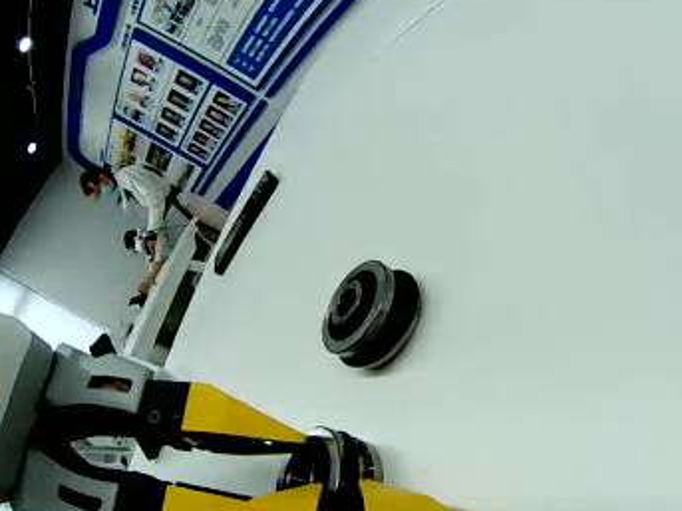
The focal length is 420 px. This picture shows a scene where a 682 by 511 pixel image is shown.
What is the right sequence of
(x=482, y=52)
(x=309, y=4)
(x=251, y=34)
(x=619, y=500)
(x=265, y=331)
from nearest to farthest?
(x=619, y=500) → (x=482, y=52) → (x=265, y=331) → (x=309, y=4) → (x=251, y=34)

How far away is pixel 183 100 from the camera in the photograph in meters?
2.951

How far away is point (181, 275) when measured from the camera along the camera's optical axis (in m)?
2.026

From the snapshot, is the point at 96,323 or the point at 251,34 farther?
the point at 96,323

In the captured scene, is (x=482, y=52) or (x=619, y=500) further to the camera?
(x=482, y=52)

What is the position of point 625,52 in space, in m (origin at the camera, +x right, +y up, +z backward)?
(0.113, 0.084, -0.126)

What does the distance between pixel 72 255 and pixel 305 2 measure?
3.327 metres

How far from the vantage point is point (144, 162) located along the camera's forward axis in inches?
145.30

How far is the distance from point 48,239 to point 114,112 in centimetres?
158.9

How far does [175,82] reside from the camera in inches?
110.54

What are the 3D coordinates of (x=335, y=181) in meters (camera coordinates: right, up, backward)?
(-0.005, 0.061, -0.348)

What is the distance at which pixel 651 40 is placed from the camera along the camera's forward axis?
0.115m

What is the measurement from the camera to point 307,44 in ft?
7.770

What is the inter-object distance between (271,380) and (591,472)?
20.4 cm

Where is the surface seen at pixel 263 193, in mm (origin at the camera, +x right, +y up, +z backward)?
(-103, 83, -554)

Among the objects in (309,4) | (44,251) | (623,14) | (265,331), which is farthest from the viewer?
(44,251)

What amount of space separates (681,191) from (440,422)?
0.332ft

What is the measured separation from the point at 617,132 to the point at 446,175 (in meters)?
0.093

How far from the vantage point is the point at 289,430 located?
0.461 feet

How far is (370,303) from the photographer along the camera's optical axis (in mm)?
161

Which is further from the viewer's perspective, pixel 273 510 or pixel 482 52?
pixel 482 52

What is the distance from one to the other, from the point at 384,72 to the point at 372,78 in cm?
3.1

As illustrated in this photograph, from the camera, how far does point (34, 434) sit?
132 millimetres
